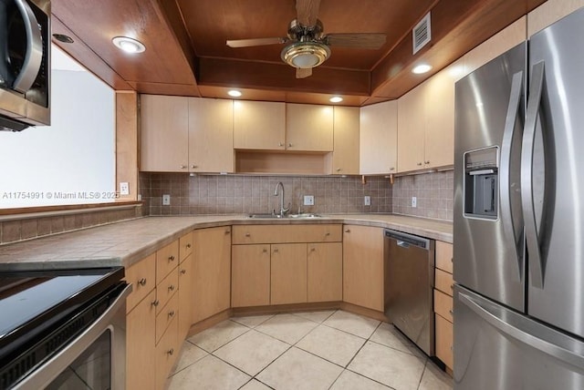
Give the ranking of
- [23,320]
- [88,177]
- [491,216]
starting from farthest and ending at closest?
[88,177] → [491,216] → [23,320]

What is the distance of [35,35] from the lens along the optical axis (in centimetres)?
85

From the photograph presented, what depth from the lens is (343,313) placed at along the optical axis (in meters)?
2.47

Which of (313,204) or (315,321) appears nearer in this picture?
(315,321)

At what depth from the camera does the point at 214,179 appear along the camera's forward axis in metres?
2.88

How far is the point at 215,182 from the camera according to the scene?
9.45ft

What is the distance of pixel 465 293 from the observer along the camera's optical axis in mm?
1224

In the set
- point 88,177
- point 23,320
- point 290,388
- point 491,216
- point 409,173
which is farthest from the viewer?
point 409,173

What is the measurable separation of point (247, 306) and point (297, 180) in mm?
1415

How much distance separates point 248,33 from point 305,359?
2.43 metres

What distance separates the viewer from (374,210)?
3.16 metres

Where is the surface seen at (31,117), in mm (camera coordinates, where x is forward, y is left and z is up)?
(895, 885, 265)

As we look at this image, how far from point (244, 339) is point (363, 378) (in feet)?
2.99

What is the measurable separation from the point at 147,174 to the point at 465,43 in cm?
288

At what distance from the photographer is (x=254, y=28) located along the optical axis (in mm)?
1978

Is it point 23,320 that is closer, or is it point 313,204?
point 23,320

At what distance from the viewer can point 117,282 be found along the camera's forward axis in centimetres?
92

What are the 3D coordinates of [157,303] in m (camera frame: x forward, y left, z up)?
(1.33, 0.68, -0.55)

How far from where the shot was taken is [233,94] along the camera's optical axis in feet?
8.33

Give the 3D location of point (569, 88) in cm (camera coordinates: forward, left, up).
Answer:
(81, -85, 33)

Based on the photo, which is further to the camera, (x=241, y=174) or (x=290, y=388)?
(x=241, y=174)

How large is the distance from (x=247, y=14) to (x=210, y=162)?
1329mm

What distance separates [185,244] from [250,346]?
89cm
